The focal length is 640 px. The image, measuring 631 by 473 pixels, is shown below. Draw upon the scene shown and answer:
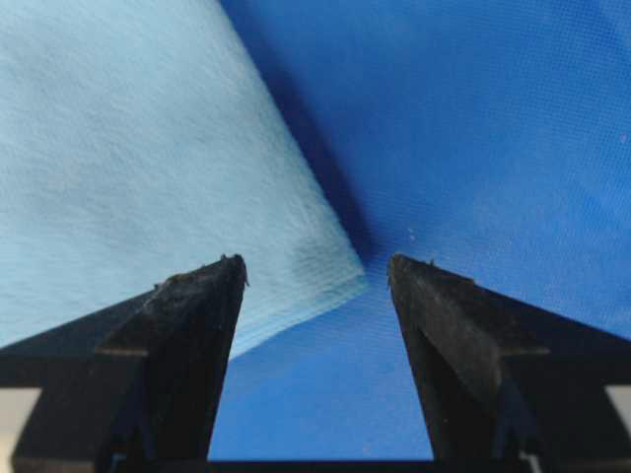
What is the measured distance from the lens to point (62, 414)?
2.93 inches

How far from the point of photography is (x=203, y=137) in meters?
0.19

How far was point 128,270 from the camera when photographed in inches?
7.54

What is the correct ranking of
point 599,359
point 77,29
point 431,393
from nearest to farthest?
1. point 599,359
2. point 431,393
3. point 77,29

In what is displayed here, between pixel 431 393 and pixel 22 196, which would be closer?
pixel 431 393

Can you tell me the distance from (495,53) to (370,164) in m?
0.05

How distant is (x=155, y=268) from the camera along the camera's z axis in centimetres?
19.1

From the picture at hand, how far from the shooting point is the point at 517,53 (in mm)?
196

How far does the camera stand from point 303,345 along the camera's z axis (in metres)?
0.20

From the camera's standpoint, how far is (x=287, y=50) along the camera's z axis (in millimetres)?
194

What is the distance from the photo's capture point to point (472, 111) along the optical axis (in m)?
0.20

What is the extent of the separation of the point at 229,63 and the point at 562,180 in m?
0.11

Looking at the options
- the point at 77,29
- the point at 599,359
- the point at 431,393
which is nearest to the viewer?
the point at 599,359

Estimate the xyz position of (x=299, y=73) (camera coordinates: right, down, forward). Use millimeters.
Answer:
(-4, -52, 195)

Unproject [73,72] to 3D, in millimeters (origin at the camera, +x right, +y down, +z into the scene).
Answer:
(-68, -50, 183)

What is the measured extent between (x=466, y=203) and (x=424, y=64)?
0.04 metres

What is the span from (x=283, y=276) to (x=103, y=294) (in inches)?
2.15

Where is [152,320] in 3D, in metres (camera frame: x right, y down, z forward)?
(-0.025, 0.012, 0.102)

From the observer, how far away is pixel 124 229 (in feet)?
0.62

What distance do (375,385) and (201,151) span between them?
0.09 metres

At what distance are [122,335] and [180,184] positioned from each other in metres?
0.10

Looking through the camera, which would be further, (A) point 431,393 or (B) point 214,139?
(B) point 214,139
